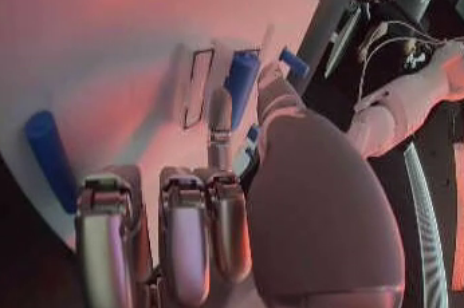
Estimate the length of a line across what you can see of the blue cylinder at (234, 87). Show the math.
Actual span ≈ 2.2 cm
Edges: (225, 85), (250, 93)
Apparent span = √((250 - 225)² + (93 - 85)²) = 26 px
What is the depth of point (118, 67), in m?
0.08
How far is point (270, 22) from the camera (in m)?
0.18
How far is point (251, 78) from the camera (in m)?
0.14
